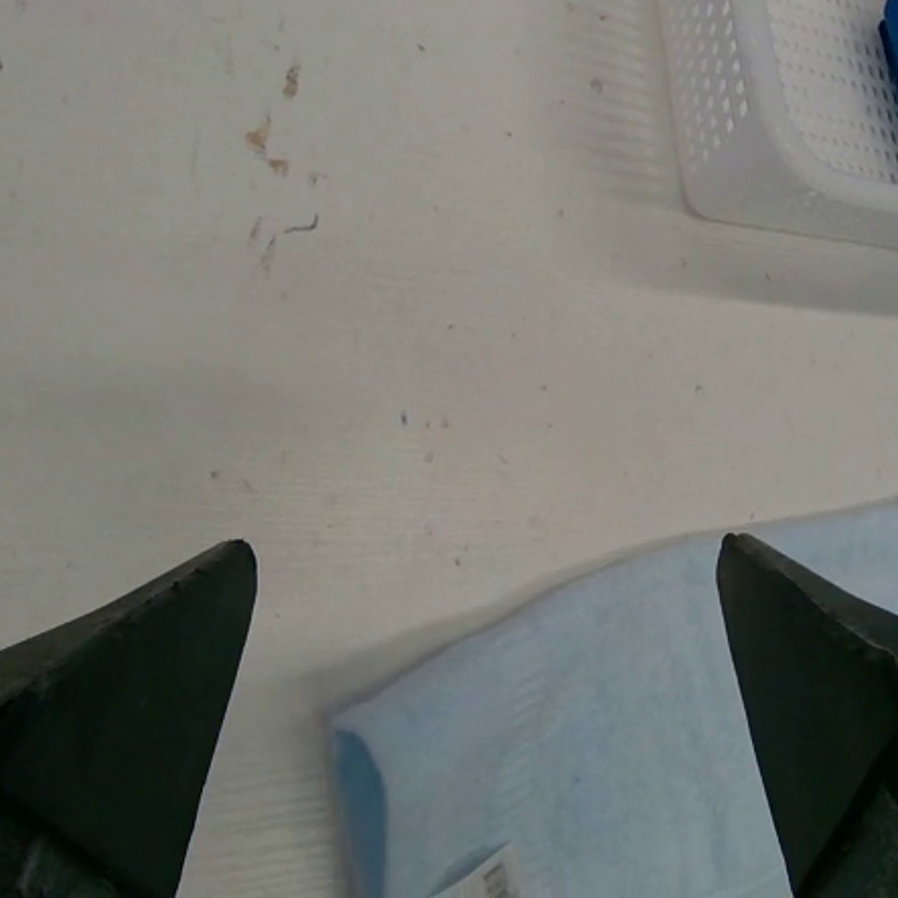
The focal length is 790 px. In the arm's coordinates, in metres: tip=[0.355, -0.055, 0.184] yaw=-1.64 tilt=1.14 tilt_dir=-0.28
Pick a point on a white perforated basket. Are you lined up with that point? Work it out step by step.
White perforated basket: at (791, 142)
Where the gripper would land if it went straight down: (313, 584)
Offset right in the image: about 0.159 m
Offset up in the image: about 0.175 m
Image right, in the arm's axes = (cos(yaw), sin(yaw)) = (cos(-1.64), sin(-1.64)) = (-0.069, -0.998)
Image up, in the arm's axes = (-sin(yaw), cos(yaw)) = (0.998, -0.069)
Move = offset right * image right + offset up * image up = 0.159 * (-0.069, -0.998) + 0.175 * (0.998, -0.069) = (0.164, -0.171) m
Target = tip + move = (0.355, -0.055) + (0.164, -0.171) = (0.519, -0.226) m
Distance to move = sqrt(0.164^2 + (-0.171)^2) = 0.237 m
Lined up (within 0.02 m)? 0.237 >= 0.02, so no
